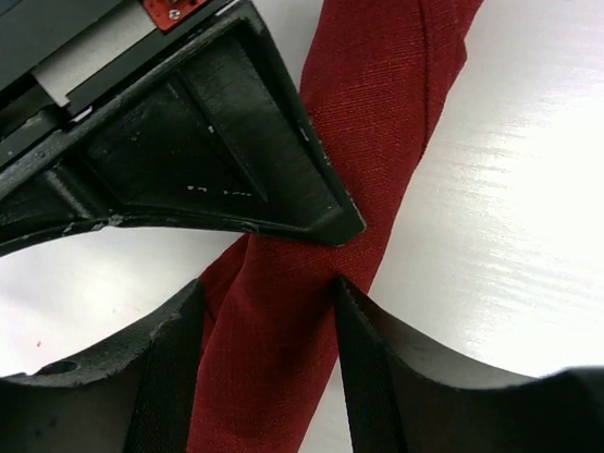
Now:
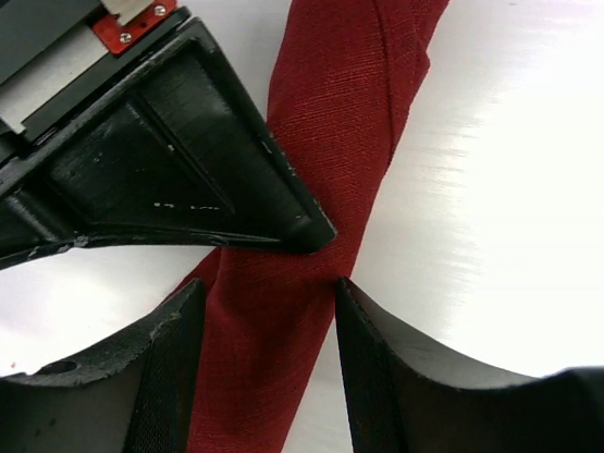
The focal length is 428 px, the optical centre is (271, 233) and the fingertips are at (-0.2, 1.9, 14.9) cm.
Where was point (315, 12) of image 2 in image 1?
[353, 1]
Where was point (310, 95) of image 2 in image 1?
[347, 84]
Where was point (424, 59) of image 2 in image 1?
[462, 51]
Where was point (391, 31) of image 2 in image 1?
[432, 21]
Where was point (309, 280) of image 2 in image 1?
[337, 272]
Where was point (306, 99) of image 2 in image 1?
[343, 89]
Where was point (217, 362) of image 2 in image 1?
[241, 352]
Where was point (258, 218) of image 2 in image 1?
[289, 206]
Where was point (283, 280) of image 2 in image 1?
[310, 271]
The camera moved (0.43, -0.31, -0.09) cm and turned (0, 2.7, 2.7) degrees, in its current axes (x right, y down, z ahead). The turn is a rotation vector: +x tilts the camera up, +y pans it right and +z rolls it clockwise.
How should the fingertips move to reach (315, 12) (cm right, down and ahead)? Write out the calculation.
Match in image 1: (353, 1)
Lens distortion: too large to triangulate
Estimated depth ~ 14.2 cm
Right of the camera = (x - centre x) * depth / focal length = (315 - 271) * 14.2 / 428 = 1.5 cm
Down from the camera = (y - centre y) * depth / focal length = (12 - 233) * 14.2 / 428 = -7.3 cm
Offset = (right, down, depth) - fingertips = (1.5, -7.3, 14.2) - (-0.2, 1.9, 14.9) = (1.7, -9.2, -0.7) cm
Between the fingers? no
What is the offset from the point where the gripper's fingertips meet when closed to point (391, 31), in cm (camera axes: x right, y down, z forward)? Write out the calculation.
Match in image 1: (432, 21)
Lens distortion: too large to triangulate
Estimated depth ~ 13.6 cm
Right of the camera = (x - centre x) * depth / focal length = (391 - 271) * 13.6 / 428 = 3.8 cm
Down from the camera = (y - centre y) * depth / focal length = (31 - 233) * 13.6 / 428 = -6.4 cm
Offset = (right, down, depth) - fingertips = (3.8, -6.4, 13.6) - (-0.2, 1.9, 14.9) = (4.0, -8.3, -1.3) cm
Between the fingers? no
